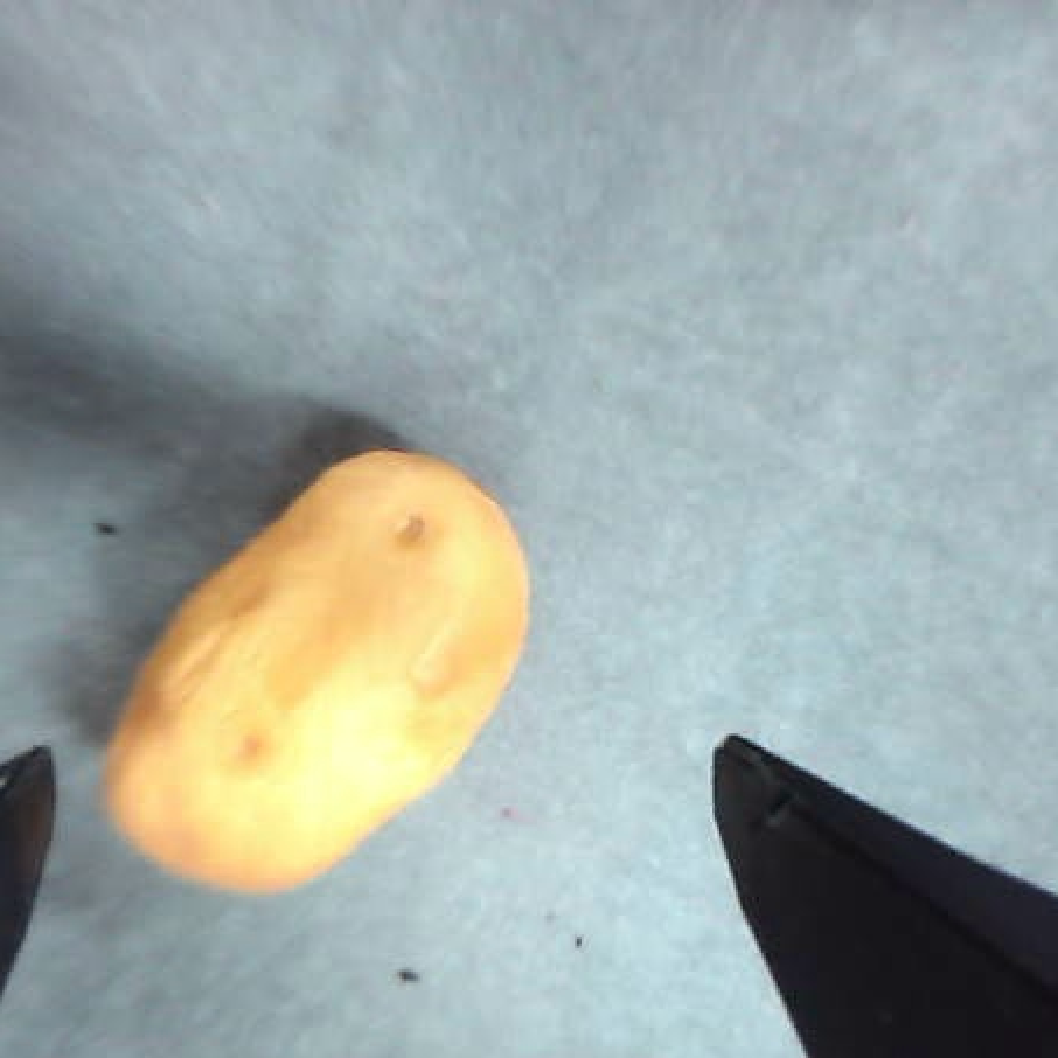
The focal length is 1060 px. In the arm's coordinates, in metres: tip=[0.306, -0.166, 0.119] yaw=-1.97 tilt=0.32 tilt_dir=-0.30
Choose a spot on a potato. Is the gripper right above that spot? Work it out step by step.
Potato: pixel (323, 664)
Where the gripper would land: (396, 699)
Error right in the image ≈ -0.013 m
Error up in the image ≈ 0.007 m
Image right, in the arm's axes = (cos(yaw), sin(yaw)) = (cos(-1.97), sin(-1.97)) = (-0.389, -0.921)
Image up, in the arm's axes = (-sin(yaw), cos(yaw)) = (0.921, -0.389)
Move = error right × image right + error up × image up = -0.013 × (-0.389, -0.921) + 0.007 × (0.921, -0.389) = (0.012, 0.009) m
Goal = tip + move = (0.306, -0.166) + (0.012, 0.009) = (0.318, -0.157) m
Distance to move = √(0.012² + 0.009²) = 0.015 m
Lined up (within 0.02 m)? 0.015 < 0.02, so yes
